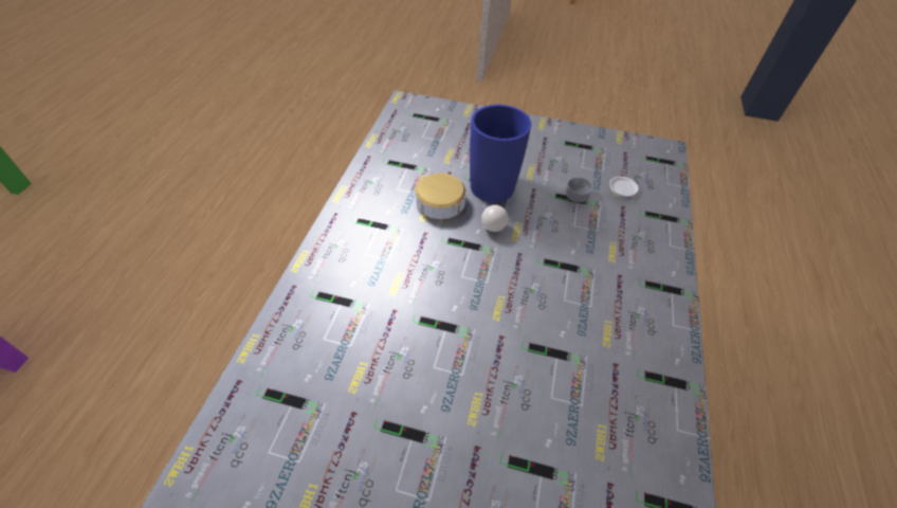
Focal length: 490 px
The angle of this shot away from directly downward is 40°.
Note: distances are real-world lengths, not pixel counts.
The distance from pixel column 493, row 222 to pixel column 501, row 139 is 5 in.
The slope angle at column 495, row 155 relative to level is 88°.
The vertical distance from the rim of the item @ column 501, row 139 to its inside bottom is 5 in.
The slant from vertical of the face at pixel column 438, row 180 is 90°.
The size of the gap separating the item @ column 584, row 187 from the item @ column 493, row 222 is 5 in.
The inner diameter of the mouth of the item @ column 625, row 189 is 2 in.
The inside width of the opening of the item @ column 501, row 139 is 3 in.
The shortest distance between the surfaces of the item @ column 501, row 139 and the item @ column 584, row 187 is 3 in.
